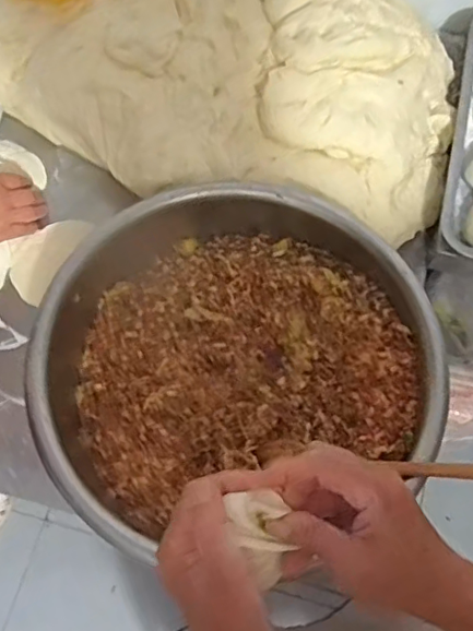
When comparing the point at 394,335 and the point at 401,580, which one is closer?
the point at 401,580

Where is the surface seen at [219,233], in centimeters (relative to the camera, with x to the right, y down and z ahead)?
(-2.1, -9.6, 71.2)

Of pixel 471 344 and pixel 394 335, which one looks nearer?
pixel 394 335

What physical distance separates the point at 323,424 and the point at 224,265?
0.20 meters

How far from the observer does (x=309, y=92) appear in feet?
2.35

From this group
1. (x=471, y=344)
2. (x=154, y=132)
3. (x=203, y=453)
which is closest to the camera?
(x=203, y=453)

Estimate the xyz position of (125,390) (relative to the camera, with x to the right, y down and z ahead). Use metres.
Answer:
(-0.113, 0.076, 0.608)

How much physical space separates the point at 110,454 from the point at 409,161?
49.3 centimetres

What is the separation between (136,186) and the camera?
731mm

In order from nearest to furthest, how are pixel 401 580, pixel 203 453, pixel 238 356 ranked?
pixel 401 580 → pixel 203 453 → pixel 238 356

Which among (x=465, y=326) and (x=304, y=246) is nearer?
(x=304, y=246)

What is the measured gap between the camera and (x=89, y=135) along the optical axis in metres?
0.74

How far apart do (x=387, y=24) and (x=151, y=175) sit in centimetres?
34.4

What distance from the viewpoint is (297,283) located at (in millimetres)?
648

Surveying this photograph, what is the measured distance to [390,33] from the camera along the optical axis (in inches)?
29.74

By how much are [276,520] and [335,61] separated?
0.56 metres

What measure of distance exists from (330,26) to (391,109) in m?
0.12

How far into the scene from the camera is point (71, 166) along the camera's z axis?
0.81 m

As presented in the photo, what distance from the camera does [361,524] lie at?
1.211 feet

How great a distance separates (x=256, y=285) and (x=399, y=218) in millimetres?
205

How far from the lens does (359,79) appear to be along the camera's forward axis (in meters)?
0.74

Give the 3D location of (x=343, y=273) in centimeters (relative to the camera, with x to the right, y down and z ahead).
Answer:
(11.4, -4.5, 65.3)

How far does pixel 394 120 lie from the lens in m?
0.73
